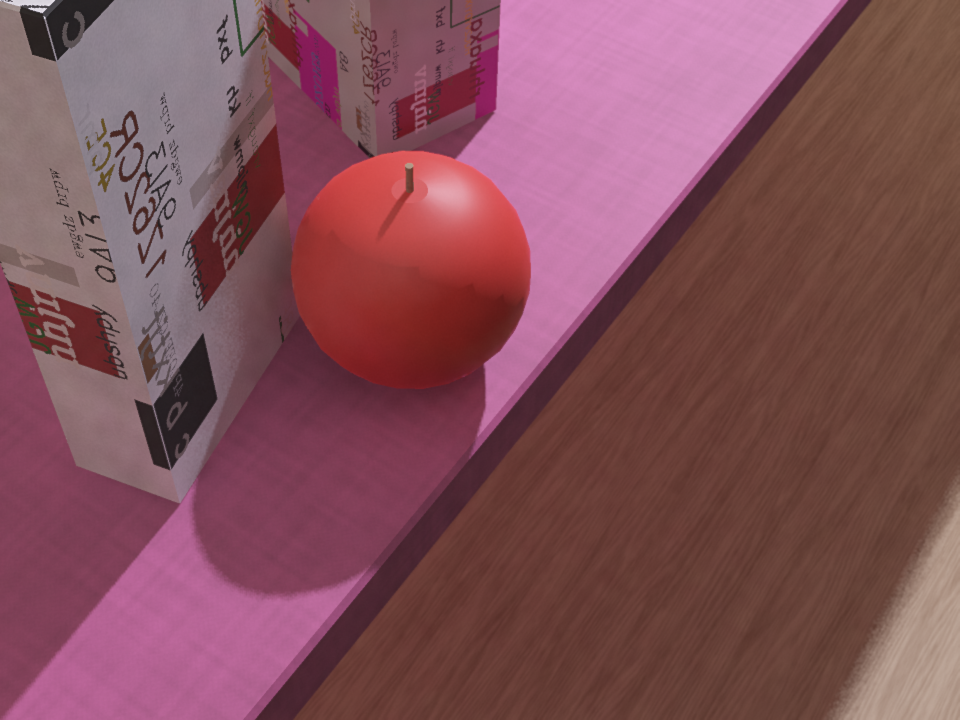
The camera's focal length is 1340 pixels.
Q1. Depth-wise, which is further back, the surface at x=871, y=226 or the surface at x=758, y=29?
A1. The surface at x=871, y=226

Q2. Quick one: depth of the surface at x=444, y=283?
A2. 402 mm

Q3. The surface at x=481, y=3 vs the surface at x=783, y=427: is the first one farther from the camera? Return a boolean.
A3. False

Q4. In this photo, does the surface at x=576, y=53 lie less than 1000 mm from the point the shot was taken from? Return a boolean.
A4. True

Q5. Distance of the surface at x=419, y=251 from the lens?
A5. 401 mm

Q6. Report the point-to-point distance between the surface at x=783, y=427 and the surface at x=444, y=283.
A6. 1097 mm

